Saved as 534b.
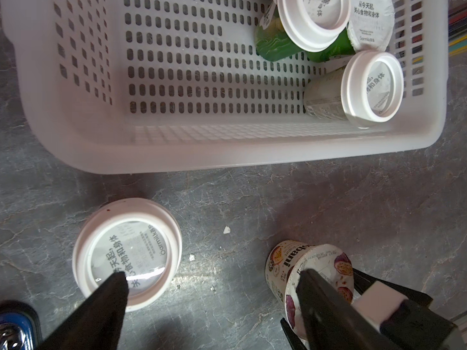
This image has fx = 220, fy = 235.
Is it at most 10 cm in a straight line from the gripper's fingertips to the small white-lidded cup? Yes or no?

Yes

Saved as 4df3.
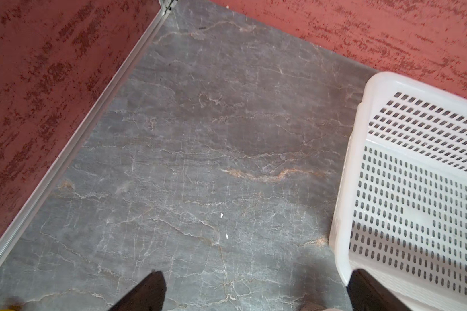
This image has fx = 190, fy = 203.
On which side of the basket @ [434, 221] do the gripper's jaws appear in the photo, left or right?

Left

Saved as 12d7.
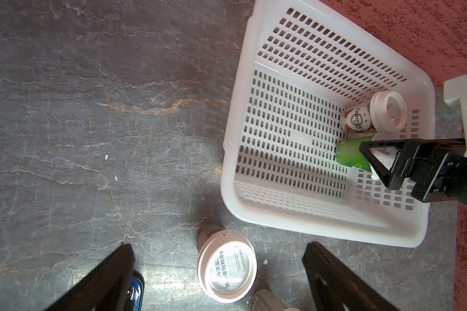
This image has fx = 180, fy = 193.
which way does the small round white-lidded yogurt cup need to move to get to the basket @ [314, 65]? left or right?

Right

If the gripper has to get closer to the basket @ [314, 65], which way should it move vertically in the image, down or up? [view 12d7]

Up

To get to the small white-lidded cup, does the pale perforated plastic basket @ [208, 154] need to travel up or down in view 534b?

Down

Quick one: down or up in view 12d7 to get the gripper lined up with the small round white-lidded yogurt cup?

Down

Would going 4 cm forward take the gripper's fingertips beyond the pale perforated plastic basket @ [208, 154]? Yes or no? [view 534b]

No

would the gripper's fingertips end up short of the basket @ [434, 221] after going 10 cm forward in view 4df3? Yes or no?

Yes

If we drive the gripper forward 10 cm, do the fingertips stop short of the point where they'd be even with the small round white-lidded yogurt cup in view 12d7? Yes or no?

No

